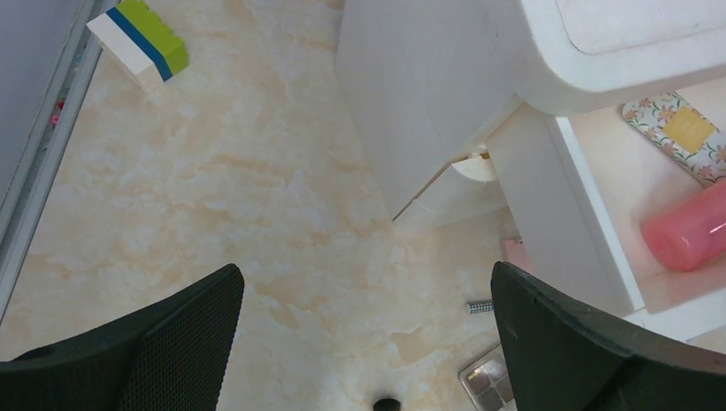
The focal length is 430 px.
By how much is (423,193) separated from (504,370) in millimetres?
186

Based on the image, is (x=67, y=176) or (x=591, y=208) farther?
(x=67, y=176)

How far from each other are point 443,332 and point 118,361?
0.334 meters

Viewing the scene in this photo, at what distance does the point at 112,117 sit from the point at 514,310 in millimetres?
387

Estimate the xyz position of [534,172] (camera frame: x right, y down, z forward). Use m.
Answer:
(0.082, -0.016, 0.204)

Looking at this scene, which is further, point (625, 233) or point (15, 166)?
point (15, 166)

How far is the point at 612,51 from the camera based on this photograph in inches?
6.57

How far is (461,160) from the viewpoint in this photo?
10.13 inches

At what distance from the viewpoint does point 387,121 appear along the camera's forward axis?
0.332 m

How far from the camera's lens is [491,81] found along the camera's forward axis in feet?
0.649

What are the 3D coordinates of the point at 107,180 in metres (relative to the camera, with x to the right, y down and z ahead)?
(-0.219, -0.022, 0.368)

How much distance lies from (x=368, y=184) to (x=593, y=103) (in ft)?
0.818

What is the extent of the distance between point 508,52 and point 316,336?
0.272m

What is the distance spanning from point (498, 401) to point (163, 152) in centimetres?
36.6

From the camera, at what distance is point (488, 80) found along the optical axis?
200 mm

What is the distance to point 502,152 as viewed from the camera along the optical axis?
0.748 ft

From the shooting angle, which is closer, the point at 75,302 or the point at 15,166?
the point at 75,302

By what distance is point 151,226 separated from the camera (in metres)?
0.363

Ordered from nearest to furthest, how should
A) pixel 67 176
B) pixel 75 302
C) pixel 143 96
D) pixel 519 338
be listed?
pixel 519 338 → pixel 75 302 → pixel 67 176 → pixel 143 96

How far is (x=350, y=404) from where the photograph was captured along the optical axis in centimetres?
34.9

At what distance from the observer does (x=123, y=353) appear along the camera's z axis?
0.076m

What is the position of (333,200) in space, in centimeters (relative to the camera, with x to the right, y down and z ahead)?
(-2.7, -0.5, 39.4)

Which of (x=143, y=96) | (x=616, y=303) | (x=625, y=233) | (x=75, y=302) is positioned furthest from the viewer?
(x=143, y=96)
